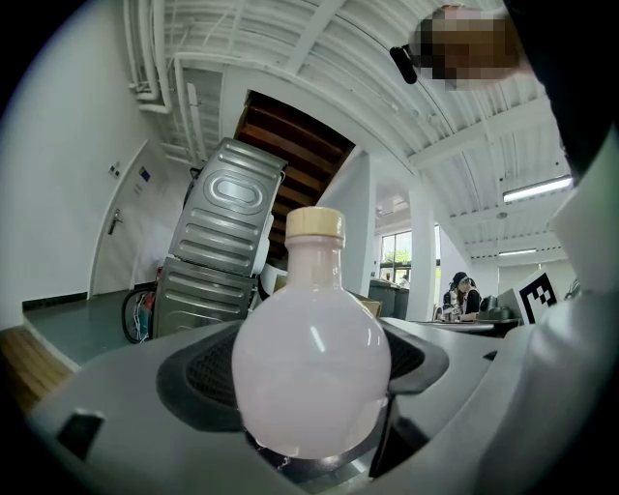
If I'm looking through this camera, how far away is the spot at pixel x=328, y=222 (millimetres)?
80
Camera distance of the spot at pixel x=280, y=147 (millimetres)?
1410
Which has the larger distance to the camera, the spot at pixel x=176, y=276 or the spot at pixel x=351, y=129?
spot at pixel x=351, y=129
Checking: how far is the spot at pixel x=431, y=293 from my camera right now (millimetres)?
1260
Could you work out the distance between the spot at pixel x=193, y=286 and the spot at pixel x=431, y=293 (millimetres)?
2025
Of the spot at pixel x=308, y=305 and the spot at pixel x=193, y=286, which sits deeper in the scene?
spot at pixel x=193, y=286
